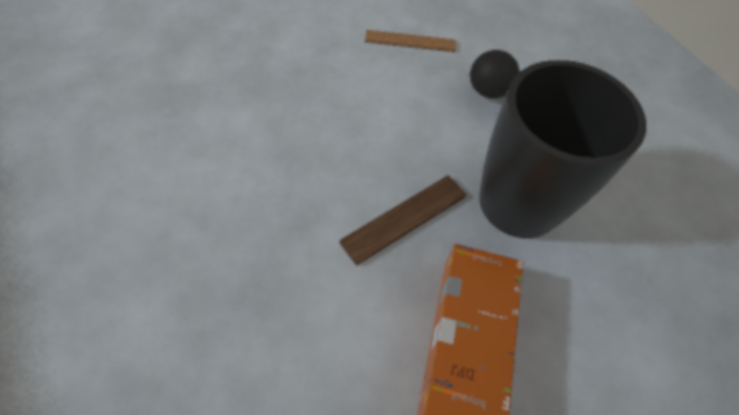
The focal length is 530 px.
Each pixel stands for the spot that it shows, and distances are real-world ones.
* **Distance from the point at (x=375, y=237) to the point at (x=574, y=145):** 15 cm
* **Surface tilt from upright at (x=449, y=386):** 90 degrees
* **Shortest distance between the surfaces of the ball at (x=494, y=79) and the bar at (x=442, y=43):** 3 cm
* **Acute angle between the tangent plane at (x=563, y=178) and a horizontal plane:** 88 degrees
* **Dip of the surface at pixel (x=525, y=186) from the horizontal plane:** 86 degrees
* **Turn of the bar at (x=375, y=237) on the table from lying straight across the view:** 36 degrees
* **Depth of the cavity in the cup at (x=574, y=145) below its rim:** 10 cm
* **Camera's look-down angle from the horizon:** 60 degrees
